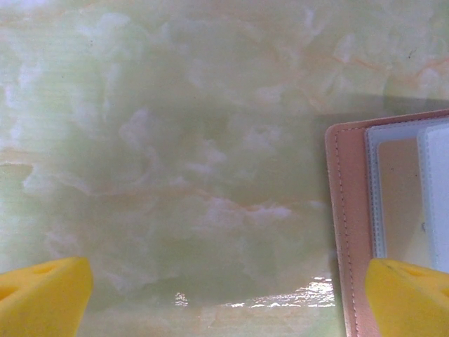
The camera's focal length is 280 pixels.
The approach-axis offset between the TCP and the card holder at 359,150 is 36 mm.
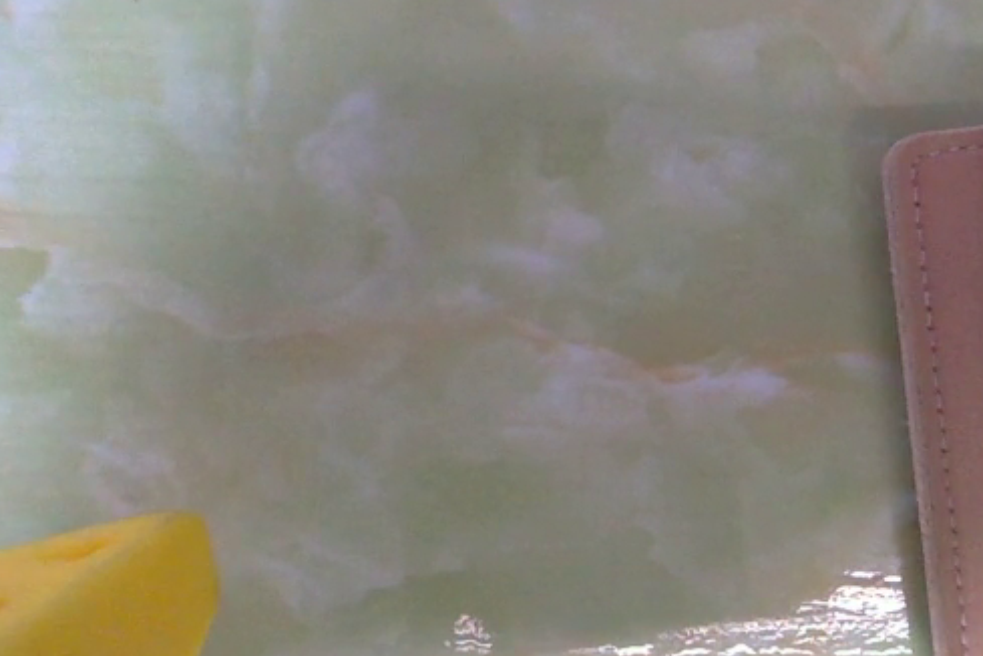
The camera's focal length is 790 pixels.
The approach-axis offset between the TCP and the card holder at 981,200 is 38 mm.
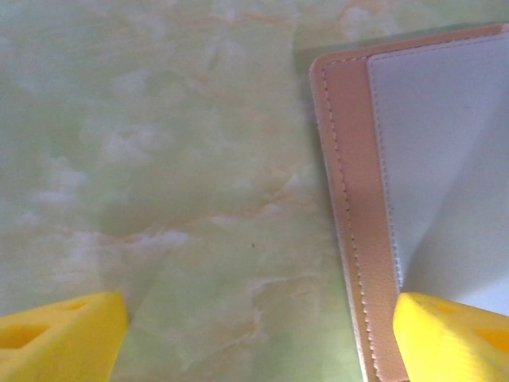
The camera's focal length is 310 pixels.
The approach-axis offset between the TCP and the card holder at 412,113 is 28 mm.
